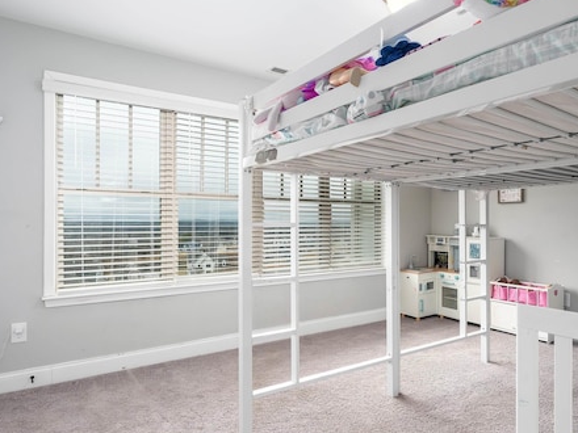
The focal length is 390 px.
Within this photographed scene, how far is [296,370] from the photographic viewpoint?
80.8 inches

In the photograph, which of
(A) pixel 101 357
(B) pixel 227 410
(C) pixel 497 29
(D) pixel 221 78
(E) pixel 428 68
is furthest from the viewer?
(D) pixel 221 78

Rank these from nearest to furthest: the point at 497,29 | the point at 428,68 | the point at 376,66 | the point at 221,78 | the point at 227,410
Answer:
the point at 497,29 → the point at 428,68 → the point at 376,66 → the point at 227,410 → the point at 221,78

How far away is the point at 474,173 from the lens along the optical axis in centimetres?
196

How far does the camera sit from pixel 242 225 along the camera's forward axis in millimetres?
1943

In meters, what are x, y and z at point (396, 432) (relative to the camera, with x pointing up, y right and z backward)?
(-1.12, 0.56, -1.99)

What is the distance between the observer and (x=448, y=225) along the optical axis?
463cm

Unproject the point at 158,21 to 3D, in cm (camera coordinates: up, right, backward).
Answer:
(129, -86, -264)

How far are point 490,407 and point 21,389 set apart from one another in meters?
2.94

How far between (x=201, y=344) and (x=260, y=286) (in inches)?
27.1

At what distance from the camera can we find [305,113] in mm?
1480

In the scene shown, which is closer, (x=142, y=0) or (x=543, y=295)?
(x=142, y=0)

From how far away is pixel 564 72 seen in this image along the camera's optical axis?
732mm

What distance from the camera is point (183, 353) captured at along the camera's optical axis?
318cm

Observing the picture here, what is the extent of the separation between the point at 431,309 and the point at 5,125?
420 centimetres

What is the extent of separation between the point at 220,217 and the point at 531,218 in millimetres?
3041

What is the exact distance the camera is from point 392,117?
3.63 feet

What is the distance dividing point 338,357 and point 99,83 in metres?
2.75

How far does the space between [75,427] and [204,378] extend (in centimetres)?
83

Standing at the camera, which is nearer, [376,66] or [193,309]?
[376,66]

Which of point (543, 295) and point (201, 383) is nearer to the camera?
point (201, 383)

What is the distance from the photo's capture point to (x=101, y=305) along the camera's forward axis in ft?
9.57

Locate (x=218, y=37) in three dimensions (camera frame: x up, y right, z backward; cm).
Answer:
(129, -50, -286)
